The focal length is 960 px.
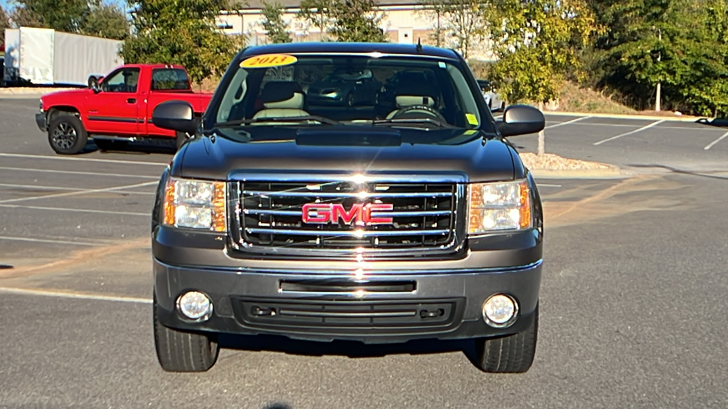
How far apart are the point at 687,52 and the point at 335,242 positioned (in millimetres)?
38447

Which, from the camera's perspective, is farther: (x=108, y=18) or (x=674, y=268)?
(x=108, y=18)

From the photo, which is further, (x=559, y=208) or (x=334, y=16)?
(x=334, y=16)

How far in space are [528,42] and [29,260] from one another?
47.0 feet

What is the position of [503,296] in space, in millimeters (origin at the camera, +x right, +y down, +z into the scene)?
(665, 439, 4593)

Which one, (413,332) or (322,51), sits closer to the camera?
(413,332)

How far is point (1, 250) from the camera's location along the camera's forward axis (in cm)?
911

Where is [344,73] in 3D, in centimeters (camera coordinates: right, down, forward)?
(-12, -83, 611)

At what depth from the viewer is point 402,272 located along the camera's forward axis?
14.5 ft

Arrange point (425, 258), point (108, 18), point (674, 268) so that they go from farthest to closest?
point (108, 18), point (674, 268), point (425, 258)

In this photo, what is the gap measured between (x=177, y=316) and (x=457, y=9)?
4422 centimetres

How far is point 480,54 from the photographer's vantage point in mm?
57740

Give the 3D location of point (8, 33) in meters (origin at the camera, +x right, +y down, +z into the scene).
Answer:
(-16.62, -8.02, 45.12)

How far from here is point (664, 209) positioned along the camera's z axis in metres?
13.0

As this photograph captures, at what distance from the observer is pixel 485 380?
17.0 ft

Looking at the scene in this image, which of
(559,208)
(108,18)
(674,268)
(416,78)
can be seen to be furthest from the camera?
(108,18)

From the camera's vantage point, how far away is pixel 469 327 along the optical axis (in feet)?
15.1

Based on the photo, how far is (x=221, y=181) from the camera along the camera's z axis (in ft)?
14.9

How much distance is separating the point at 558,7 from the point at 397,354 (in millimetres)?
15945

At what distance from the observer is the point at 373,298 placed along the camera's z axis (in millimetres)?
4410

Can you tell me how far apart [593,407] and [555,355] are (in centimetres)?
91

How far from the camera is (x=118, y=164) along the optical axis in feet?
60.2

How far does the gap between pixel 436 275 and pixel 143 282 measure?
3885 millimetres
